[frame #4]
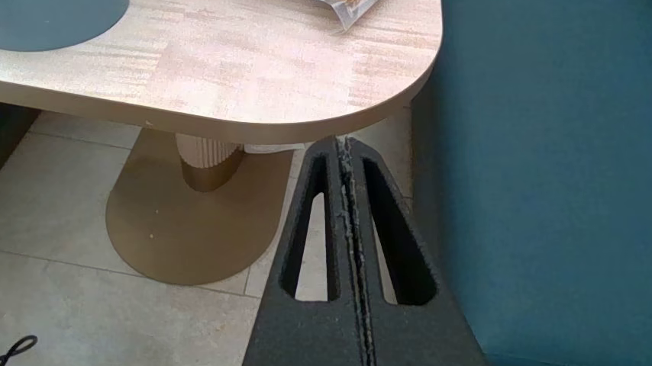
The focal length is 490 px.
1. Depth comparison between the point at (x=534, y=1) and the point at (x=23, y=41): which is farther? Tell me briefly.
The point at (x=534, y=1) is farther.
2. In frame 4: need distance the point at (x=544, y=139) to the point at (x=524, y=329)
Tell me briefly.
roughly 0.310 metres
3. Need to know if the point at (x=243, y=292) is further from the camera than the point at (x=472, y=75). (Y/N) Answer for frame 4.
Y
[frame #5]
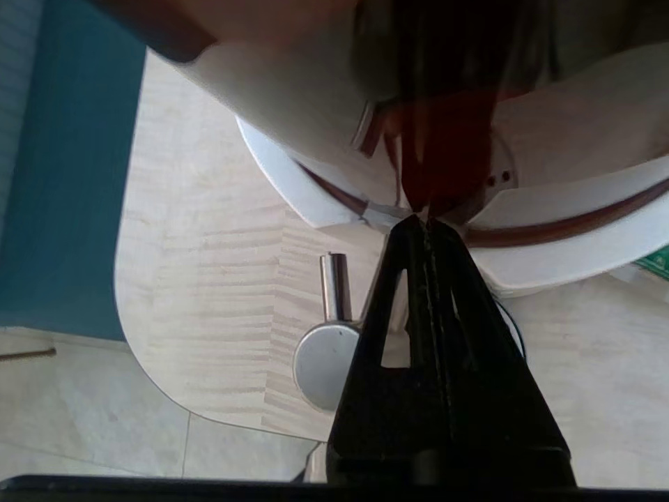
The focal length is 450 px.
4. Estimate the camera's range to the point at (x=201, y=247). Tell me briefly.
It's 0.460 metres away.
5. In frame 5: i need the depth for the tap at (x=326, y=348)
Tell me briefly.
I'd estimate 0.150 metres.
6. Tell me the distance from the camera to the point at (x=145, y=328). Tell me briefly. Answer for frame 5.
Around 0.470 metres.
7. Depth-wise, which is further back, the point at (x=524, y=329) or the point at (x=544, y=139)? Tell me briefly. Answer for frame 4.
Looks like the point at (x=544, y=139).
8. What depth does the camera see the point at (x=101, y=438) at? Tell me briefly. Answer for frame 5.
Around 1.401 metres.
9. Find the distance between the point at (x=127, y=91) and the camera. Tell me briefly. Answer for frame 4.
That's 0.301 metres.
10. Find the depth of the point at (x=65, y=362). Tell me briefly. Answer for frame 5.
Depth: 1.477 metres.
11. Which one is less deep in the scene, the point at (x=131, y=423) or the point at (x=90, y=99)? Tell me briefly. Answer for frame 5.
The point at (x=90, y=99), it seems.
